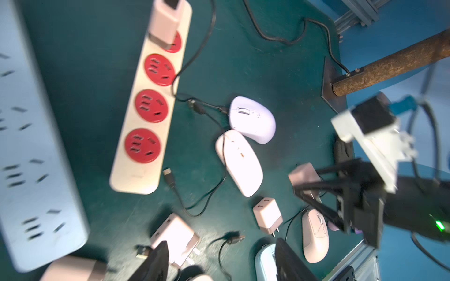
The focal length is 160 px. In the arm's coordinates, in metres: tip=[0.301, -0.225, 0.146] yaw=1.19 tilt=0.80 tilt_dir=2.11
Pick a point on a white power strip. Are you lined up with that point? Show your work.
White power strip: pixel (135, 177)
Where the gripper would land, going straight down: (168, 206)
Error right in the picture ≈ -0.041 m
Error up in the picture ≈ 0.036 m
Picture right, in the arm's axes = (cos(yaw), sin(yaw)) = (cos(1.19), sin(1.19)) = (0.372, 0.928)
Picture up, in the arm's axes = (-sin(yaw), cos(yaw)) = (-0.928, 0.372)
Move = error right * picture right + error up * picture up = -0.041 * (0.372, 0.928) + 0.036 * (-0.928, 0.372) = (-0.049, -0.025) m
Target = tip + move = (0.301, -0.225) + (-0.049, -0.025) = (0.252, -0.250) m
Distance to move = sqrt((-0.049)^2 + (-0.025)^2) = 0.055 m
Lined up (within 0.02 m)? 0.055 >= 0.02, so no
